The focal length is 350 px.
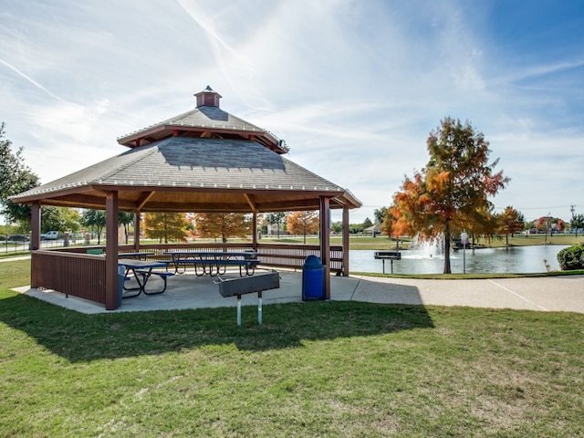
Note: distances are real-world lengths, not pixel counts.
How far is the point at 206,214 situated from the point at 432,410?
21.4 meters

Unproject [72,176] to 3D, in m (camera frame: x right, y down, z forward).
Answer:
(-5.83, -1.13, 9.41)

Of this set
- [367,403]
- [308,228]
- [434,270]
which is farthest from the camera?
[308,228]

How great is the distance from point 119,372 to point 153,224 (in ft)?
68.4

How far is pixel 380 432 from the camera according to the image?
2758mm

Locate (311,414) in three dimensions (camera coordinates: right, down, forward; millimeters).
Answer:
(168, 1672, 3029)

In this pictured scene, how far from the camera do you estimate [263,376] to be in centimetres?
380

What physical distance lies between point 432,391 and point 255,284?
300 cm

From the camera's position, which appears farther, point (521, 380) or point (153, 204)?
point (153, 204)

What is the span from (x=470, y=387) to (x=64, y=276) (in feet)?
28.3

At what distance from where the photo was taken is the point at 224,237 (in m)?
23.3

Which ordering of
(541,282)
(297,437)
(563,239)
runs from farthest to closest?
(563,239) > (541,282) > (297,437)

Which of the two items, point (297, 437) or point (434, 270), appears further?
point (434, 270)

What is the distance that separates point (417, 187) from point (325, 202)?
864cm

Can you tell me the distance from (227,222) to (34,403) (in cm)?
2019

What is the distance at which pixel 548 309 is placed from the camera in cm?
687

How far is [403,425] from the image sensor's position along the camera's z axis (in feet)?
9.37

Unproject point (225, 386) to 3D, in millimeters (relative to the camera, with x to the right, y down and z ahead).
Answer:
(-666, 1686, 3570)

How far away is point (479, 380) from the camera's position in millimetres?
3715

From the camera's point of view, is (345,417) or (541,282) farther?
(541,282)

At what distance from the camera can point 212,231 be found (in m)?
23.2

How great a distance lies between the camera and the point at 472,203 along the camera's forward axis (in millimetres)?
14359

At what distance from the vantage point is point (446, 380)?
12.2ft
